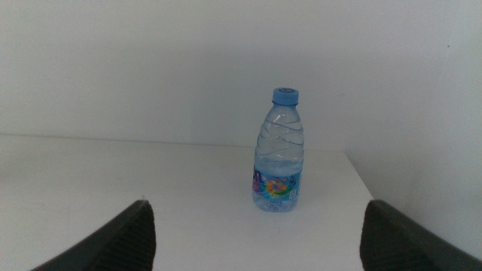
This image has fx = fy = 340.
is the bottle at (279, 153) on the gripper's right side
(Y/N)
Y.
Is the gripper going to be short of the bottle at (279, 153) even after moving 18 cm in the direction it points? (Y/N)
Y.
